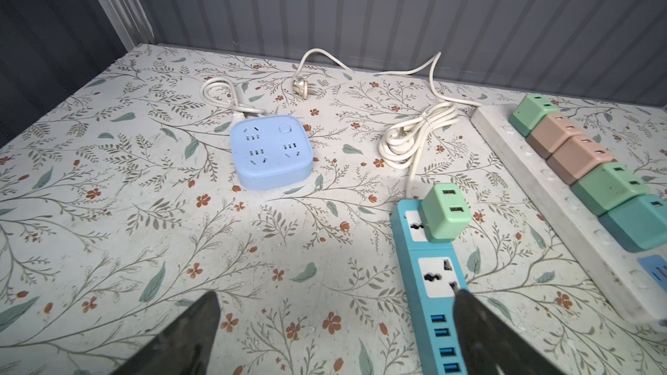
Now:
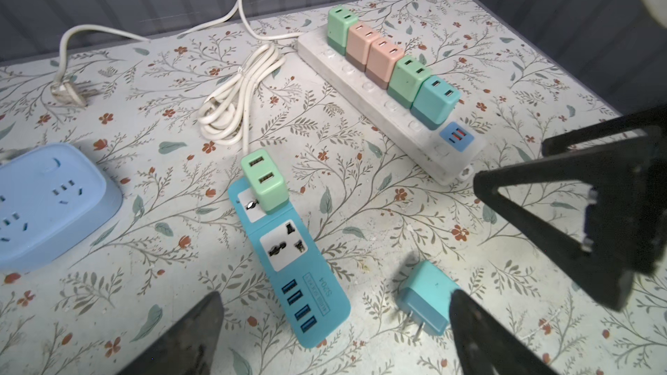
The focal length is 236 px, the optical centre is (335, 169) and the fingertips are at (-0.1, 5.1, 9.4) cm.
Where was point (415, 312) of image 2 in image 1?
out of view
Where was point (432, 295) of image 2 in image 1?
out of view
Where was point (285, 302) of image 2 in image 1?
[432, 331]
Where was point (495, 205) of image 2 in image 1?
out of view
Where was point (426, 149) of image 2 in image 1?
[616, 268]
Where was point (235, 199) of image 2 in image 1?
[403, 214]
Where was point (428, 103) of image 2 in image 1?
[636, 221]
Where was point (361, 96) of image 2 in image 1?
[538, 181]
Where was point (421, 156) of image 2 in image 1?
[604, 272]
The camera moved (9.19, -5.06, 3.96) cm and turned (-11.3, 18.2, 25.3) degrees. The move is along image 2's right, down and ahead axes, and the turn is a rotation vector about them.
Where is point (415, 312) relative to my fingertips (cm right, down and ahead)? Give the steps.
In image 1: out of view, so can't triangulate
Depth by eye ~ 20.3 cm
Right of the camera ~ 6.9 cm
Down from the camera ~ 11.5 cm
From the fingertips = (right, down, depth) - fingertips = (6.9, 11.5, 20.3) - (-0.1, 5.1, 9.4) = (7.0, 6.4, 10.9) cm
Between the fingers? no
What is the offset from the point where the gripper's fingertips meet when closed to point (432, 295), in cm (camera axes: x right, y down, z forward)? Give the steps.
In image 1: out of view, so can't triangulate
Depth by eye ~ 20.9 cm
Right of the camera ~ 8.6 cm
Down from the camera ~ 10.5 cm
From the fingertips = (right, down, depth) - fingertips = (8.6, 10.5, 20.9) - (-0.1, 5.1, 9.4) = (8.7, 5.4, 11.5) cm
Between the fingers? no
